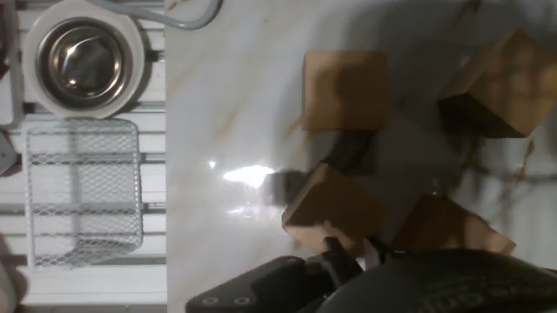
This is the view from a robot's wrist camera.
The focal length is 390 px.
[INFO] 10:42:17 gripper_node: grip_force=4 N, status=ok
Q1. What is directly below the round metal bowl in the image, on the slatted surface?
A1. A wire mesh basket or rack is directly below the bowl.

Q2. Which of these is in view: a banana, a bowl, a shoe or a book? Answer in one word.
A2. Bowl

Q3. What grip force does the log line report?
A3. The log line reports a grip force of 4 N.

Q4. For this image, determine the depth of the spot at (332, 209). No need to be exact.
A4. Roughly 30 cm

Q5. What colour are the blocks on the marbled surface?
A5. Brown

Q6. I want to know how far the metal bowl at (78, 56) is from the camera. No need to be exact.
A6. Roughly 34 cm

